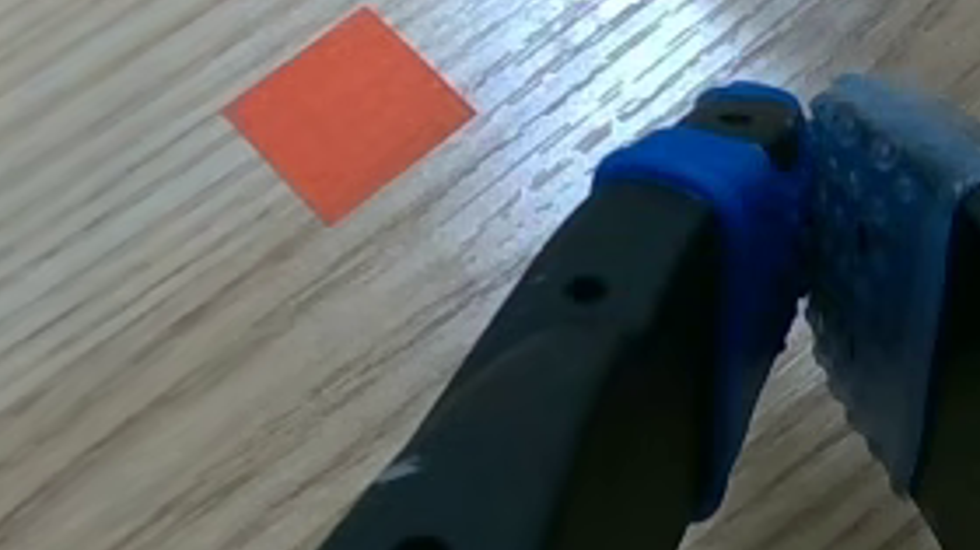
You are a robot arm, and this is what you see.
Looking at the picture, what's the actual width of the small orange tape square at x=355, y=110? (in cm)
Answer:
Around 2.0 centimetres
